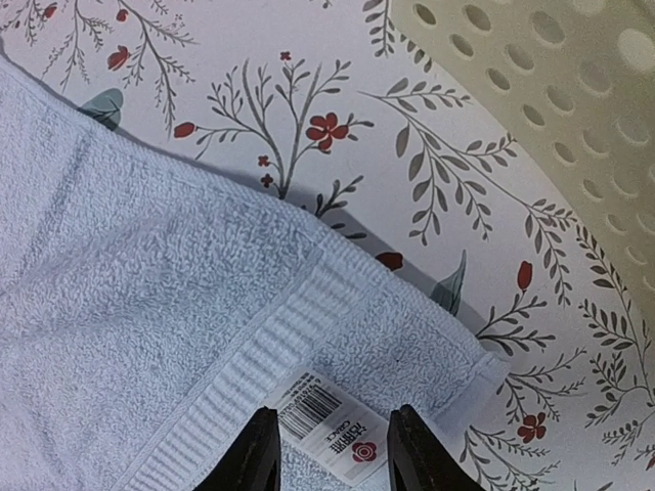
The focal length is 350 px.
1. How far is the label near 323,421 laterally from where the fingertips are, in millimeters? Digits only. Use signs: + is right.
-3
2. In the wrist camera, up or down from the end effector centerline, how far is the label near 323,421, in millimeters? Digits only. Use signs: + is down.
+15
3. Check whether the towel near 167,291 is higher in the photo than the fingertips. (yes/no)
Yes.
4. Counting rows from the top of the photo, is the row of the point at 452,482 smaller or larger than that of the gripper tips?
Larger.
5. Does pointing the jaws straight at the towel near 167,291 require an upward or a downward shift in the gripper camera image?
up
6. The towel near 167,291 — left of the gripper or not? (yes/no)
Yes.
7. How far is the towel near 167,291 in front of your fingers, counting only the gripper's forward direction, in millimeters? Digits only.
34
